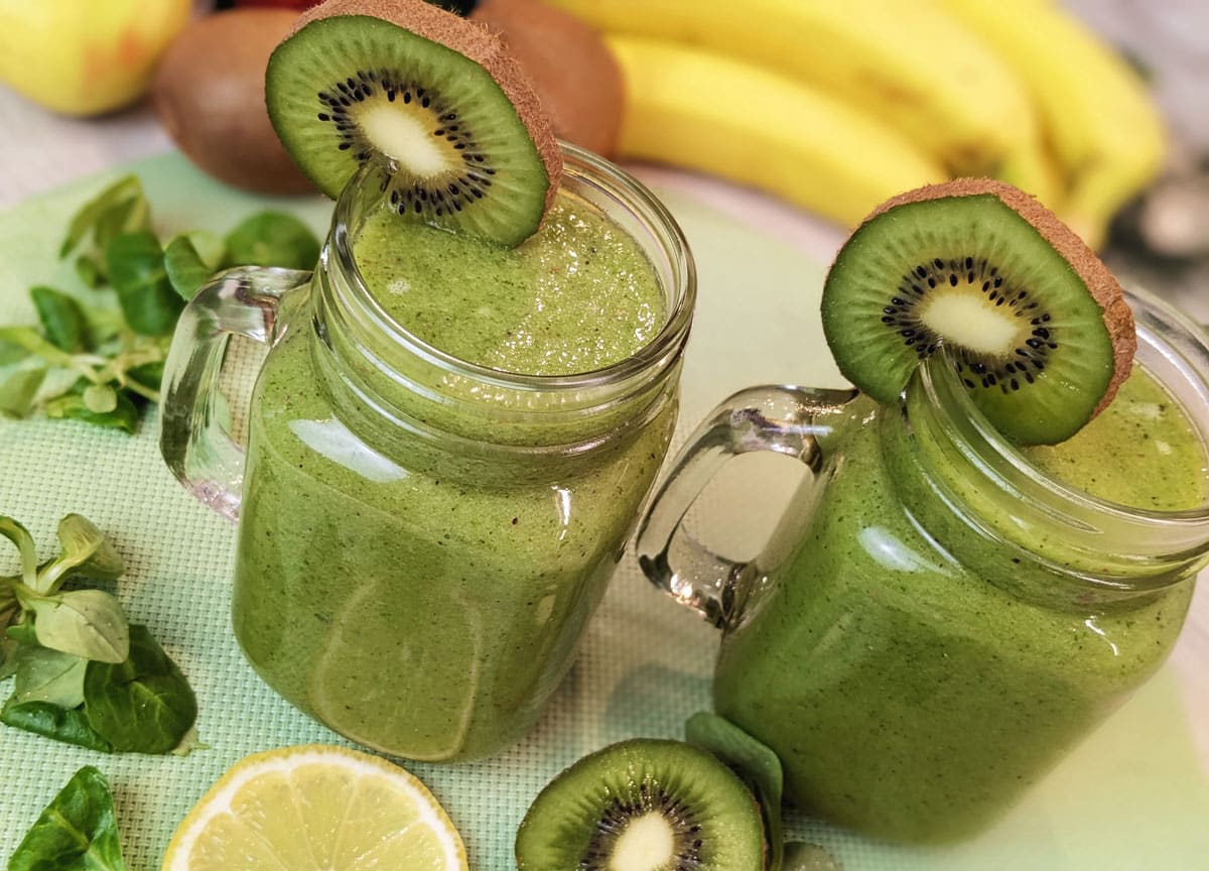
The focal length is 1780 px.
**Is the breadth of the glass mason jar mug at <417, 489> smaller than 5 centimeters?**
No.

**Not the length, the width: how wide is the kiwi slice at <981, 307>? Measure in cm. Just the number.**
4.5

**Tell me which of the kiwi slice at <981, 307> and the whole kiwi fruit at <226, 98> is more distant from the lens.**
whole kiwi fruit

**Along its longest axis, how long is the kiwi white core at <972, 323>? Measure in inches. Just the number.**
0.7

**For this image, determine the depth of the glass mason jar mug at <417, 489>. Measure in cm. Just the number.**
32.3

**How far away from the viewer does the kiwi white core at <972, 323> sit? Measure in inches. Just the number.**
12.8

